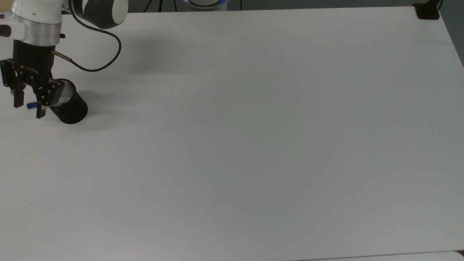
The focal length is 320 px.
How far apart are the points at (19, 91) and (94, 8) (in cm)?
26.6
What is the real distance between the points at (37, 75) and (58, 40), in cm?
8.8
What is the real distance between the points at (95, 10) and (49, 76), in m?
0.18
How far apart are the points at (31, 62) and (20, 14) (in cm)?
9.4
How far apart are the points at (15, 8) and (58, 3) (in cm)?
7.5
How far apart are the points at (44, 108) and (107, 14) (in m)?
0.26
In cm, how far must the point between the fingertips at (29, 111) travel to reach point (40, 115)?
3.4
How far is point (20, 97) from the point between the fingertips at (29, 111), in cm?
3.5
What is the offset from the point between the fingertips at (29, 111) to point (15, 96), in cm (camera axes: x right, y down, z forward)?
-1.8, -3.2, -2.2
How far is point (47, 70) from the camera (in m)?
0.68
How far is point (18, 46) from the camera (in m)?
0.64
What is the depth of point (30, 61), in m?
0.65
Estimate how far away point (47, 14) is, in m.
0.61
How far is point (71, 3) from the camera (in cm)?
65.9
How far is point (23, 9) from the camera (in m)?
0.59
